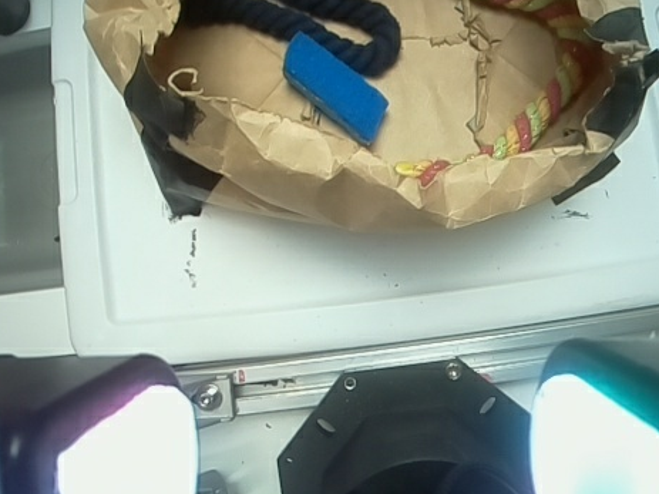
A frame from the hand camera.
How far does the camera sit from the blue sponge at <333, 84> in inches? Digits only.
10.7
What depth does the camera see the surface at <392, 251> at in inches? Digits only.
11.5
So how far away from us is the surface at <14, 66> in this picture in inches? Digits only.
12.7
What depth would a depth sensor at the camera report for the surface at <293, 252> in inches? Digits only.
11.6
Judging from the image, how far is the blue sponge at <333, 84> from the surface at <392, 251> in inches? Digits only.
4.2
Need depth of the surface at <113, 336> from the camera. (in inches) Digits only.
11.8
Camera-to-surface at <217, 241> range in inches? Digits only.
11.7
